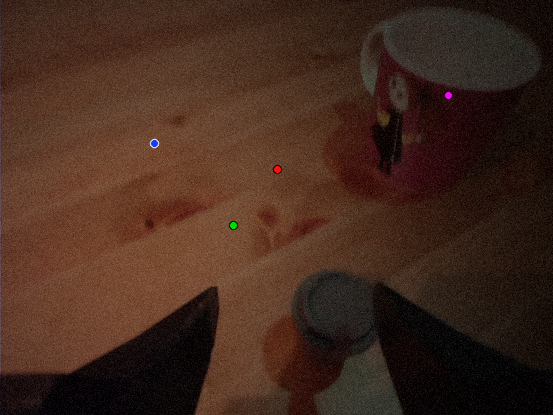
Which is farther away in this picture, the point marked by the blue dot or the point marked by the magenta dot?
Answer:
The point marked by the blue dot is deeper.
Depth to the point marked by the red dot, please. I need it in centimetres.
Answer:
Roughly 26.2 centimetres.
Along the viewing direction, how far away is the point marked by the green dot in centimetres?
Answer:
It's about 23.1 centimetres away.
